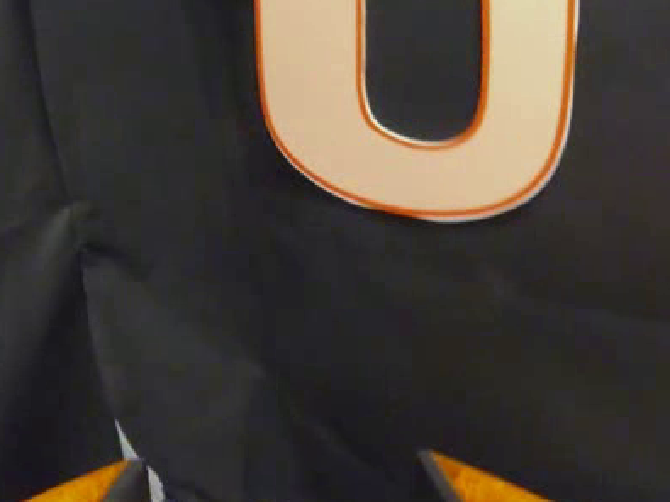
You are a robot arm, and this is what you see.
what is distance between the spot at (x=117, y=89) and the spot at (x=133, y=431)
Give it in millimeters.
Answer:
595 mm
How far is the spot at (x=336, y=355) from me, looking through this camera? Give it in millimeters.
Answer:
577 mm
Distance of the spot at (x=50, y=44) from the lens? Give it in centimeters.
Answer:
54.2 cm
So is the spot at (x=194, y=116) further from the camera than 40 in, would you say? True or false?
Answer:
false
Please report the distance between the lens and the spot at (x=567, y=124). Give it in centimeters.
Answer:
38.8 cm
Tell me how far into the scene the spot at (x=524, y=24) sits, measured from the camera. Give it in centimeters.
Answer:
37.3 cm
